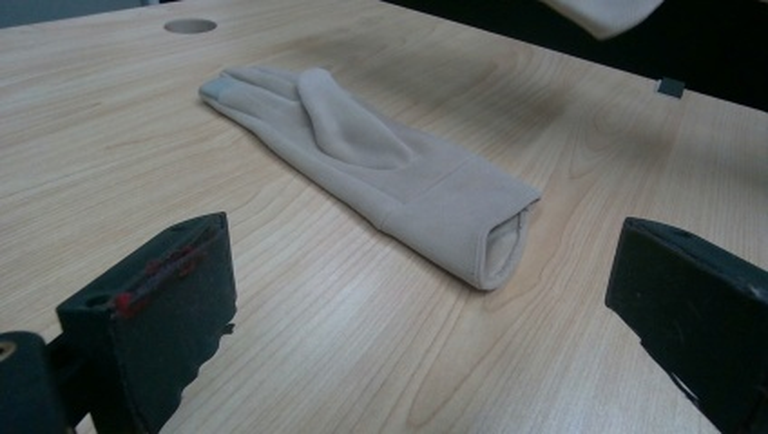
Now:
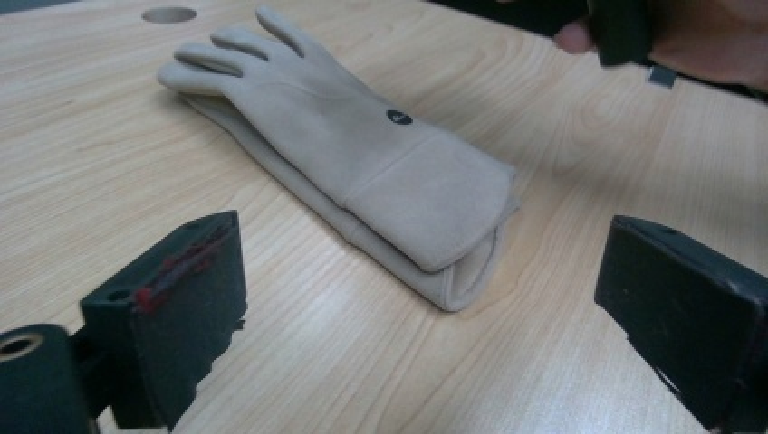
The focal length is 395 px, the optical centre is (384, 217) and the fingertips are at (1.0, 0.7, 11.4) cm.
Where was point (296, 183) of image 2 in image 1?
[324, 179]
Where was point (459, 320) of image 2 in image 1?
[484, 312]
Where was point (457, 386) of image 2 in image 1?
[486, 374]
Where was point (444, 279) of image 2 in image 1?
[477, 259]
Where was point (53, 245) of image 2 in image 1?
[84, 235]
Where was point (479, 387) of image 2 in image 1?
[508, 376]
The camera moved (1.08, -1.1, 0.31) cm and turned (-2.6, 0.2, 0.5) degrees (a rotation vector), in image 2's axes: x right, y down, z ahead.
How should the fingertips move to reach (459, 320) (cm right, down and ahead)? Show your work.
Same point in image 1: (484, 312)
Lens distortion: small
Without the rotation = (484, 312) rotated by (2.6, -0.2, -0.5) degrees = (482, 292)
Shift in y = 292 - 320 = -28 px
Pixels from centre = 292 - 217 = 75 px
Depth = (focal length * move down - pixels from centre * move ahead) / shift = (395 * (-1.1) - 75 * 0.31) / (-28) = (-434.5 - 23.25) / (-28) = -457.75 / (-28) = 16.3 cm
Right of the camera = (x - centre x) * depth / focal length = (459 - 384) * 16.3 / 395 = 3.1 cm
Down from the camera = (y - centre y) * depth / focal length = (320 - 217) * 16.3 / 395 = 4.3 cm
From the fingertips = (right, down, depth) - fingertips = (3.1, 4.3, 16.3) - (1.0, 0.7, 11.4) = (2.1, 3.6, 4.9) cm
Would the fingertips close on that exact spot? no
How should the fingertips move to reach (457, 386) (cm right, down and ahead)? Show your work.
Same point in image 1: (486, 374)
Lens distortion: small
Without the rotation = (486, 374) rotated by (2.6, -0.2, -0.5) degrees = (484, 353)
Shift in y = 353 - 386 = -33 px
Pixels from centre = 353 - 217 = 136 px
Depth = (focal length * move down - pixels from centre * move ahead) / shift = (395 * (-1.1) - 136 * 0.31) / (-33) = (-434.5 - 42.16) / (-33) = -476.66 / (-33) = 14.4 cm
Right of the camera = (x - centre x) * depth / focal length = (457 - 384) * 14.4 / 395 = 2.7 cm
Down from the camera = (y - centre y) * depth / focal length = (386 - 217) * 14.4 / 395 = 6.2 cm
From the fingertips = (right, down, depth) - fingertips = (2.7, 6.2, 14.4) - (1.0, 0.7, 11.4) = (1.7, 5.5, 3.0) cm
Would the fingertips close on that exact spot? no
